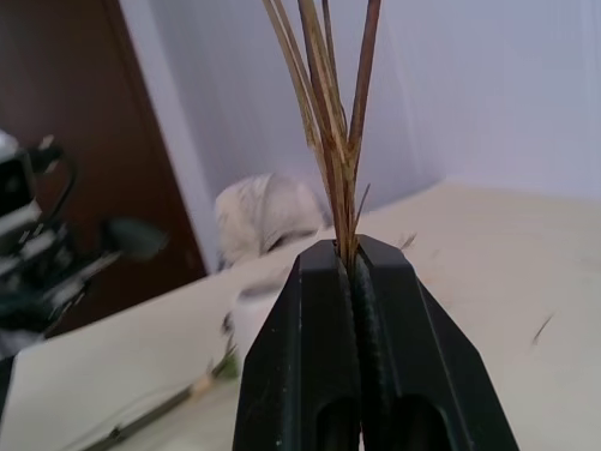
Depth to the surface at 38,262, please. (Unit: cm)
Approx. 26.6 cm.
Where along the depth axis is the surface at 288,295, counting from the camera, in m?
Approx. 0.075 m.
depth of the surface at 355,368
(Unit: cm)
Approx. 6.0 cm.
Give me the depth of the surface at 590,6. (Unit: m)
Approx. 0.533 m.
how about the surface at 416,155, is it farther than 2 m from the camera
No.
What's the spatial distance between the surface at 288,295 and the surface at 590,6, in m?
Approx. 0.626 m.
